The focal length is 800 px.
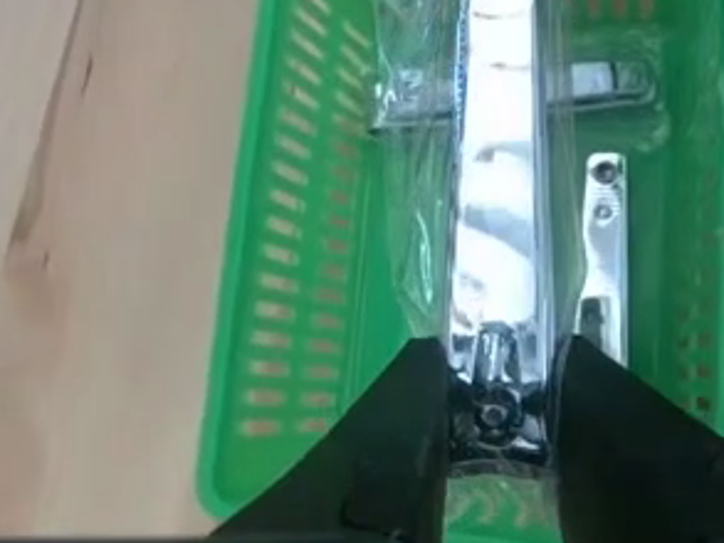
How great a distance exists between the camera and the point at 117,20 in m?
0.285

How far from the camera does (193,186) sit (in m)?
0.263

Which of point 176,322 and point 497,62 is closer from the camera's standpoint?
point 497,62

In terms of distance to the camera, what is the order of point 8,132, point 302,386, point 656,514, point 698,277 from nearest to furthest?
point 656,514
point 698,277
point 302,386
point 8,132

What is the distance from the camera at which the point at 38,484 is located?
26.5cm

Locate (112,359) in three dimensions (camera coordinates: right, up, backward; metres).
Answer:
(-0.078, -0.027, -0.263)

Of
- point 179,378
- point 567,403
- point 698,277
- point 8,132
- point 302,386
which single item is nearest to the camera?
point 567,403

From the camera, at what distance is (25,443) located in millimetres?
269

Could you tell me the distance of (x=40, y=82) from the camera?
0.955ft

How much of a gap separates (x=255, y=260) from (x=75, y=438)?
110mm

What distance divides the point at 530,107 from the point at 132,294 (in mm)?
190

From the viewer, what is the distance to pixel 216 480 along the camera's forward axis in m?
0.181

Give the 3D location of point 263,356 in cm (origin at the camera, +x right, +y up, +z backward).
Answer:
(-2.3, -2.0, -19.7)

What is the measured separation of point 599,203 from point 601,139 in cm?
1.9

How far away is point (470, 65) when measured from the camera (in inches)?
4.13

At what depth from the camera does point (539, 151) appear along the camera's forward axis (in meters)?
0.101

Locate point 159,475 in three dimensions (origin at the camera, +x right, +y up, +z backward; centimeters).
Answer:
(-6.1, -6.1, -25.1)

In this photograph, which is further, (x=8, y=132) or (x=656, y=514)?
(x=8, y=132)

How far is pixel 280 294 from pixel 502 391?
0.378 feet

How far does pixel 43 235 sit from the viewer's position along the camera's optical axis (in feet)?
0.918

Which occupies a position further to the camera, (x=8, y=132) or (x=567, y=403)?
(x=8, y=132)

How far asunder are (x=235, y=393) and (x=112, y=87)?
0.465 feet

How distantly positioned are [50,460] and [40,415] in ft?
0.048
